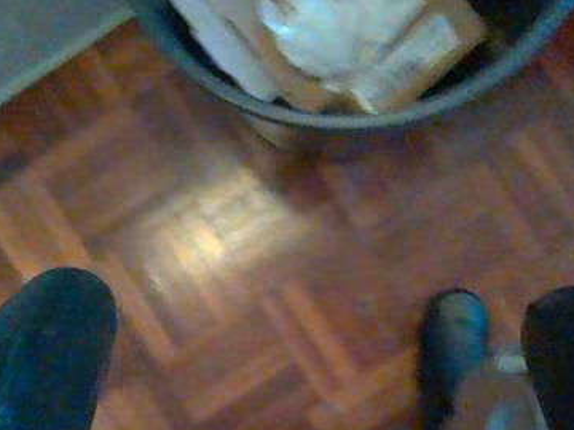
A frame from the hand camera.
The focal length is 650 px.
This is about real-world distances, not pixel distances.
Measured point to point, the spot at <107, 263> and the spot at <483, 252> are 14.7 in apart.
Relative to the camera, the spot at <483, 252> sits at a depth of 24.6 in.
A straight line from the spot at <490, 257> to the spot at <313, 365> would be 8.0 in long.
